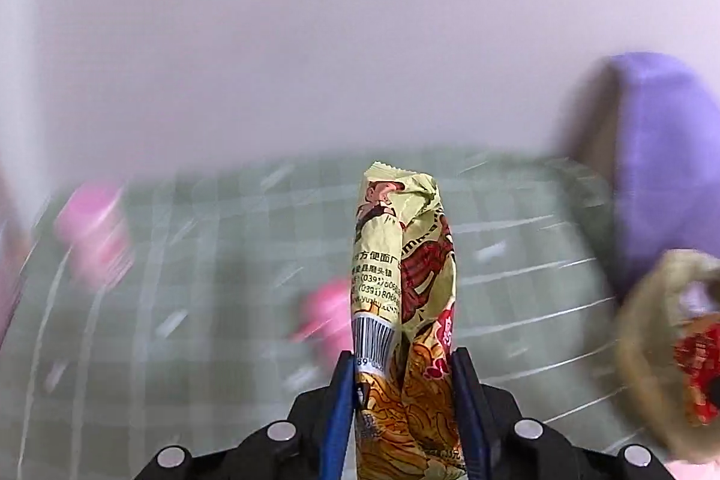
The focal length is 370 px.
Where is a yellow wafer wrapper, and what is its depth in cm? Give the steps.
Pixel: (402, 273)
Edges: (354, 346), (451, 342)
Size in pixels = sqrt((451 - 354)**2 + (346 - 342)**2) = 97 px
Physical size ~ 3.0 cm
Depth = focal length * physical size / size in pixels = 370 * 3.0 / 97 = 11.4 cm
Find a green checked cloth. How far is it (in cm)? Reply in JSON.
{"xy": [186, 355], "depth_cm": 21.9}
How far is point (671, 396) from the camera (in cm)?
25.2
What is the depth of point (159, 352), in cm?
21.2
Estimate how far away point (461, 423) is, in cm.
9.4
